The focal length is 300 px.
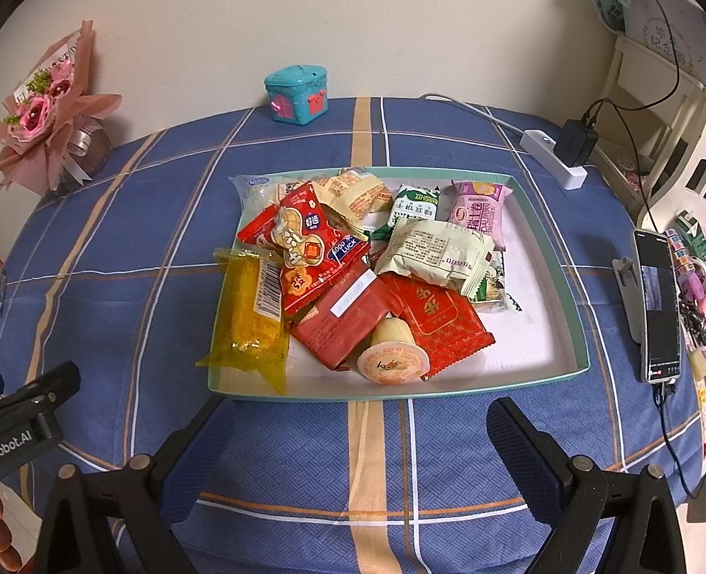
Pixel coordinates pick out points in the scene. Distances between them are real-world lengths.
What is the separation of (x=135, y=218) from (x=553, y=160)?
59.0 cm

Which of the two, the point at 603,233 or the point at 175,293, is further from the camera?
the point at 603,233

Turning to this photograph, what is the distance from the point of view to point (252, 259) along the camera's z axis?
21.7 centimetres

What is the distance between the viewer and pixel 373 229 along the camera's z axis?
28.5 centimetres

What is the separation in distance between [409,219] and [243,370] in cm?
17.8

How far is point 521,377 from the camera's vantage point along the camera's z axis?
20.5 centimetres

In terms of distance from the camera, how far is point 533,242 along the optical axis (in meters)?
0.266

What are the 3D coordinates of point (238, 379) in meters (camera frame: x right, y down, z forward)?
(-0.087, 0.069, 0.210)

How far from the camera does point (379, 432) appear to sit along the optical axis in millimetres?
191

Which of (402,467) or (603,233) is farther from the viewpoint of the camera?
(603,233)

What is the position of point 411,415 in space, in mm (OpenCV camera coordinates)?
(41, 90, 197)

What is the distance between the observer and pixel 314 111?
416mm

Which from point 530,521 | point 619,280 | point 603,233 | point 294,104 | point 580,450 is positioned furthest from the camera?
point 294,104

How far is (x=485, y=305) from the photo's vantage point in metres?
0.227

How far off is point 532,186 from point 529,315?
0.668 ft

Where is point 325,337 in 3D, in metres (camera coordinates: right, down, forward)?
(-0.019, 0.033, 0.200)

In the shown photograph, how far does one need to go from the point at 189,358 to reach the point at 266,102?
479 mm

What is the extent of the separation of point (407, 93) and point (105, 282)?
1.837 ft

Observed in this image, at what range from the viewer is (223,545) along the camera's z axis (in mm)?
141

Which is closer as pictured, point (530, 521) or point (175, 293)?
point (530, 521)

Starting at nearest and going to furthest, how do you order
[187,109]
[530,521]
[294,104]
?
1. [530,521]
2. [294,104]
3. [187,109]

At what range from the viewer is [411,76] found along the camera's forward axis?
442 mm

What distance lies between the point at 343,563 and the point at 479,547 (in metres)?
0.095
